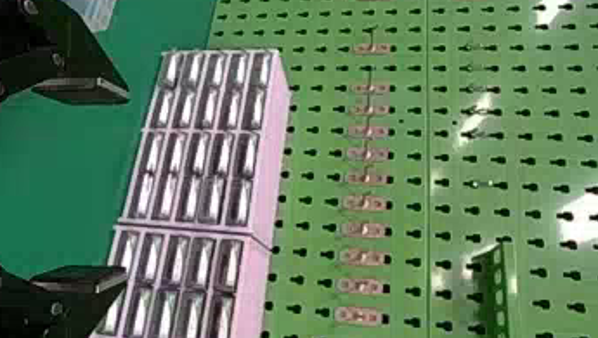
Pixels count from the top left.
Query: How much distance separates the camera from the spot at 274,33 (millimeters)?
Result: 882
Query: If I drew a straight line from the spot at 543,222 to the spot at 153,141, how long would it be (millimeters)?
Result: 684
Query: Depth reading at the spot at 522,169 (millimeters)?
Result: 688
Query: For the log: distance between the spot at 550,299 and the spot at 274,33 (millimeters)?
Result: 753
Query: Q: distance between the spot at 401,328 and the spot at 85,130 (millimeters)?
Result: 576
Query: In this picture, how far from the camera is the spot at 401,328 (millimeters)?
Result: 615
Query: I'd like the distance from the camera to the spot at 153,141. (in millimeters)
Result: 633
